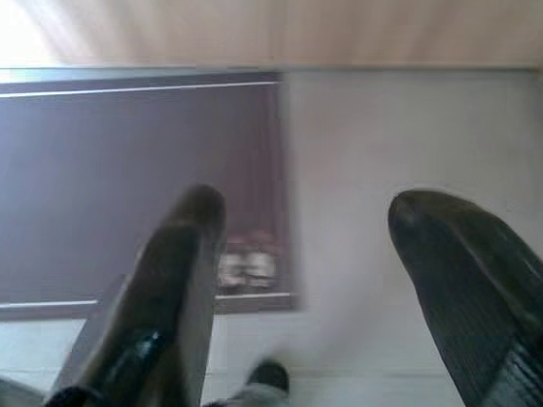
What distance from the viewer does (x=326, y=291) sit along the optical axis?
64.1 cm

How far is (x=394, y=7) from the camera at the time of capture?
0.578m

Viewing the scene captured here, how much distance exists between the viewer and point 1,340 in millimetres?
611

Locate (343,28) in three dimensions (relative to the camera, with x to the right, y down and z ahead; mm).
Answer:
(118, -288, 632)

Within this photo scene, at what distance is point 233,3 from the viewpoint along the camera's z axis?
0.559m

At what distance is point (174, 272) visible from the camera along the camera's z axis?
2.44 inches

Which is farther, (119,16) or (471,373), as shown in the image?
(119,16)

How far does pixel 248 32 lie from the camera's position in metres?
0.635

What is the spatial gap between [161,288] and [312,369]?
1.977 ft

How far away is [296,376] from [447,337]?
22.65 inches

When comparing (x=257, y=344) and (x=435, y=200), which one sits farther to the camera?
(x=257, y=344)

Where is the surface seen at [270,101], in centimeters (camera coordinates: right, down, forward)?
(-0.3, -19.0, 71.8)

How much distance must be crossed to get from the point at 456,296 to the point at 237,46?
67.9cm

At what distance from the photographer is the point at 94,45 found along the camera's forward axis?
2.161 ft

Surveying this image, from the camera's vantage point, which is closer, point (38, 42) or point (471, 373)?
point (471, 373)

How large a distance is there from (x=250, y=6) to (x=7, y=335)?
0.646 m

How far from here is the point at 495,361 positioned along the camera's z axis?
6.4 centimetres

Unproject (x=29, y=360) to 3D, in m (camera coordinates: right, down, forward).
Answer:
(-0.385, 0.250, 0.605)

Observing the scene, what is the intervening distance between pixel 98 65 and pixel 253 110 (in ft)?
1.016

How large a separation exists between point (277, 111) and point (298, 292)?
1.074ft

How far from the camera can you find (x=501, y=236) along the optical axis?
0.070 meters
